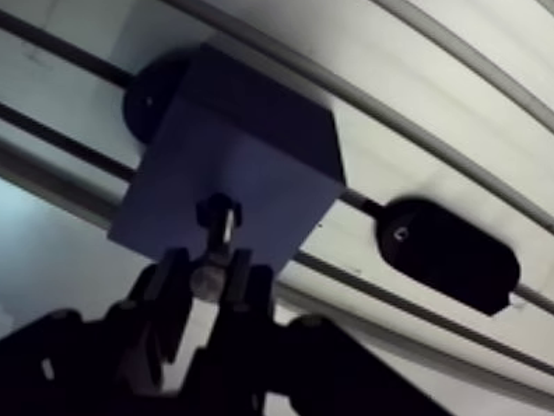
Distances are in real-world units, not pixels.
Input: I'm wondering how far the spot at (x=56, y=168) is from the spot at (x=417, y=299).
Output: Somewhere around 23.5 centimeters.
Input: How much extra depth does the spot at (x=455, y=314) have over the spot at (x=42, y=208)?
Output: Depth difference is 5.7 centimeters.
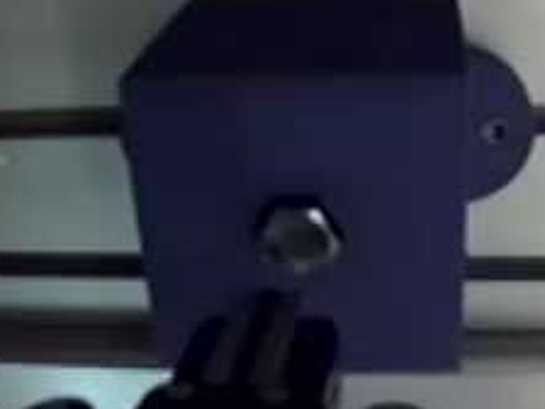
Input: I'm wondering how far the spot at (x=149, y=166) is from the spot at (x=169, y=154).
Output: Somewhere around 0.6 centimeters.
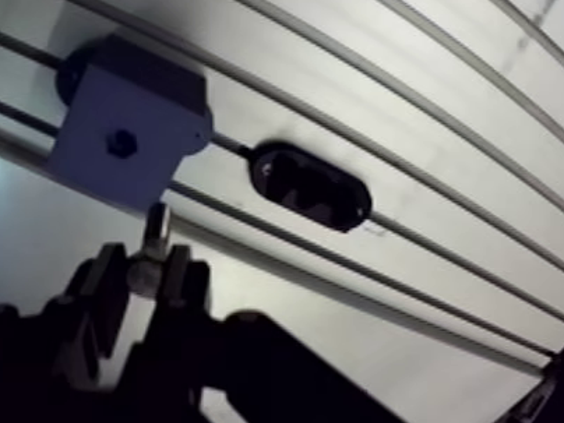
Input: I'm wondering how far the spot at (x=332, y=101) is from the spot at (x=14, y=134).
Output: Somewhere around 23.8 centimeters.
